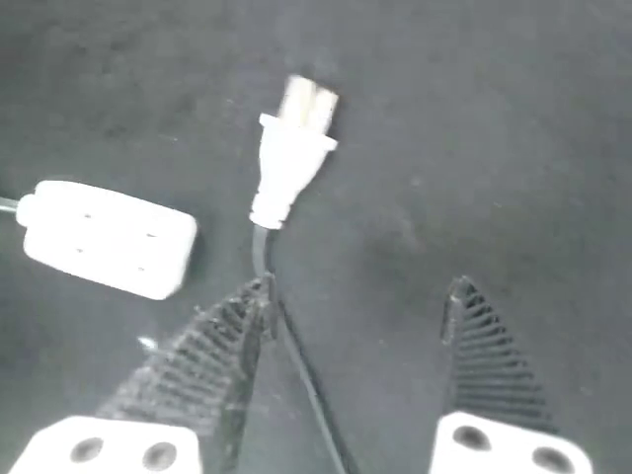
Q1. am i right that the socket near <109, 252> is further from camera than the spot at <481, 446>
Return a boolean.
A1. true

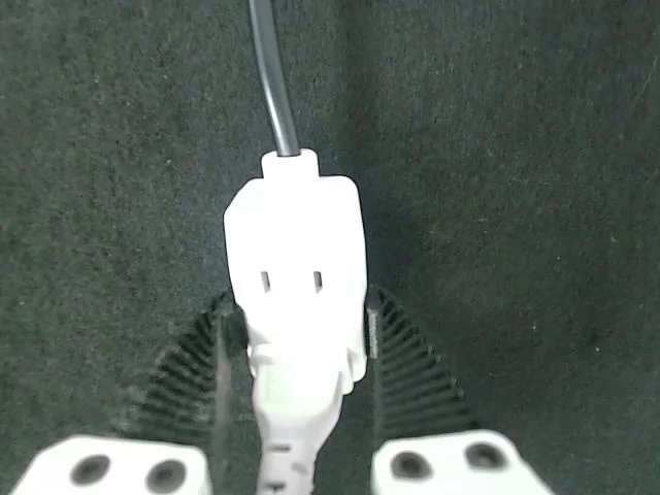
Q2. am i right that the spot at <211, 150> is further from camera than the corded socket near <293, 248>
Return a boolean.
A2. true

